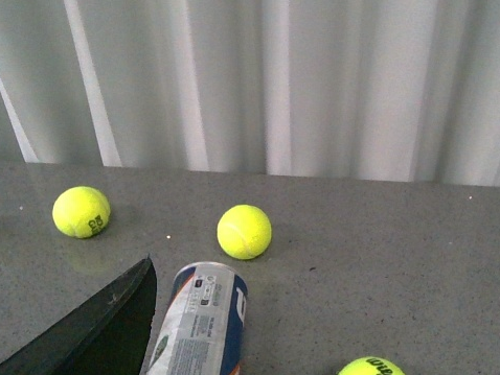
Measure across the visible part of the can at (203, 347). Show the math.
True span ≈ 7.4 cm
Edge pixels: (156, 341), (242, 353)
Span in the image = √((242 − 156)² + (353 − 341)²) = 87 px
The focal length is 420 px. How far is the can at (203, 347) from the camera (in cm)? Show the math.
Depth = focal length × true span / span in the image = 420 × 7.4 / 87 = 35.7 cm
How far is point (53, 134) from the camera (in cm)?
74.1
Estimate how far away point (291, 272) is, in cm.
51.6
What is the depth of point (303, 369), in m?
0.396
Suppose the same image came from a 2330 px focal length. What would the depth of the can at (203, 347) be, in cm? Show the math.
Depth = focal length × true span / span in the image = 2330 × 7.4 / 87 = 198.2 cm
